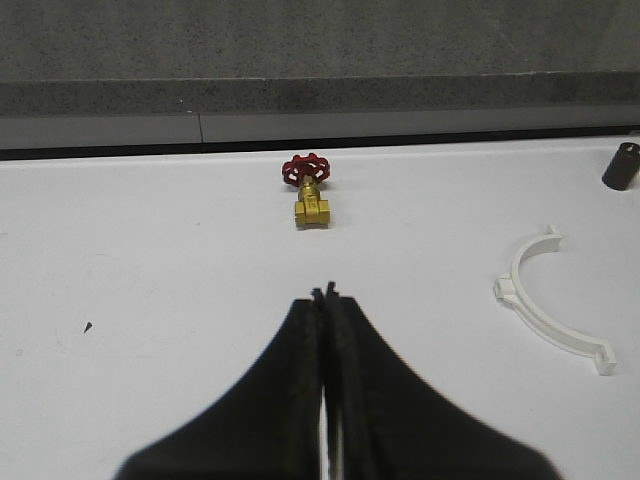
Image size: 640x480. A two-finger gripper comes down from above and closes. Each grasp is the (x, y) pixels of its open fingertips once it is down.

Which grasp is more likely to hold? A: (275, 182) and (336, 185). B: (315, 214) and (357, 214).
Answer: A

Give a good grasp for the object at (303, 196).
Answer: [[289, 196], [329, 195]]

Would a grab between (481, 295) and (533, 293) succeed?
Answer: Yes

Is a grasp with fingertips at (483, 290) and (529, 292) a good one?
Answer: Yes

